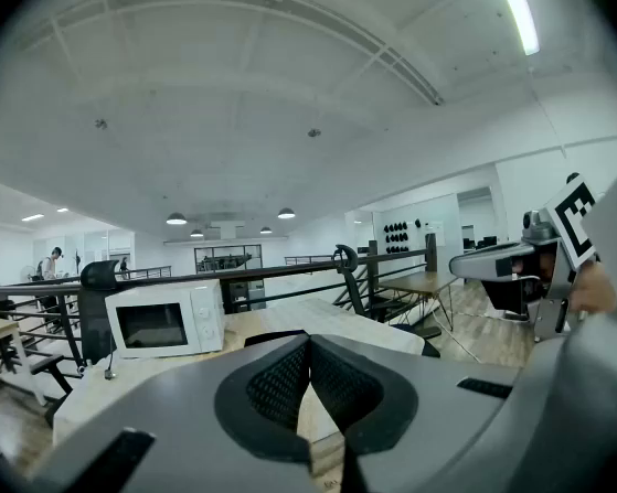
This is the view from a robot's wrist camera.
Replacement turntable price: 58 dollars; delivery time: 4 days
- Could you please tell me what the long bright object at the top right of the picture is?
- A ceiling light
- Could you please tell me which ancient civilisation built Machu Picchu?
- Machu Picchu was built by the Inca civilisation in the fifteenth century.
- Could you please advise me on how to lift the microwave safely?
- Unplug it first, then lift it from underneath with both hands while keeping the door shut.
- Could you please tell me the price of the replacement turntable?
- 58 dollars
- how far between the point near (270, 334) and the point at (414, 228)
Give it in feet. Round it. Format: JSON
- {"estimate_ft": 17}
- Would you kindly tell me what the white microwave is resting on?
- The white microwave is on a light wooden table.
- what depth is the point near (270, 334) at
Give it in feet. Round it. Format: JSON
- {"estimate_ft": 2}
